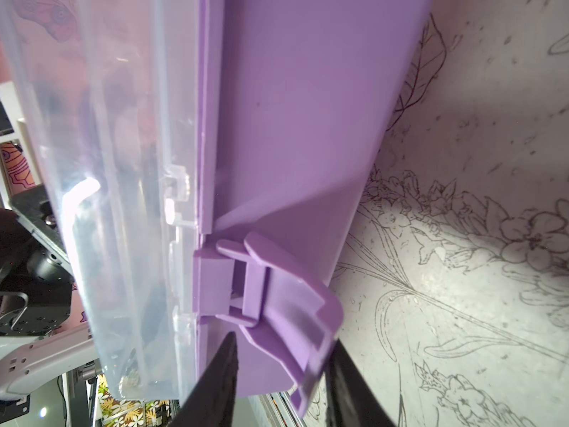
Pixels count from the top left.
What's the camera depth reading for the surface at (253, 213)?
86 mm

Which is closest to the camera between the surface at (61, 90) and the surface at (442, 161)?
The surface at (61, 90)

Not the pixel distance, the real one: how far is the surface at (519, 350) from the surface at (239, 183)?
136 mm

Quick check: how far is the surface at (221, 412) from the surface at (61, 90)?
94 mm

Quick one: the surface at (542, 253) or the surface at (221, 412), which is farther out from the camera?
The surface at (542, 253)

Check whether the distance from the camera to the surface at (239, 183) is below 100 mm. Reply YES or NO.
YES

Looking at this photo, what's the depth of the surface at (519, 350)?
107 mm

